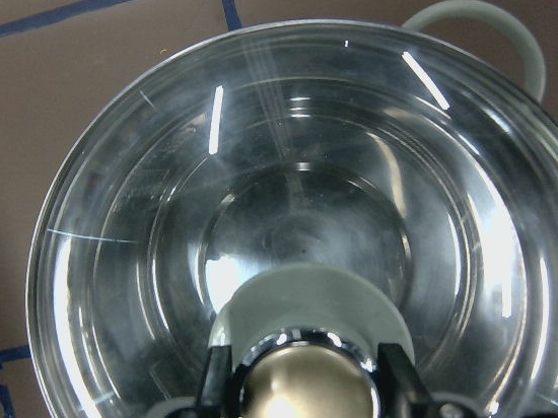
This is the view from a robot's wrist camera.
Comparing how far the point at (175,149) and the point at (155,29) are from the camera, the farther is the point at (155,29).
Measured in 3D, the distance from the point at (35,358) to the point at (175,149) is 11.4 centimeters.
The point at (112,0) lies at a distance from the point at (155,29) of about 3.8 centimeters.
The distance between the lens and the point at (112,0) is 32.7 centimeters.
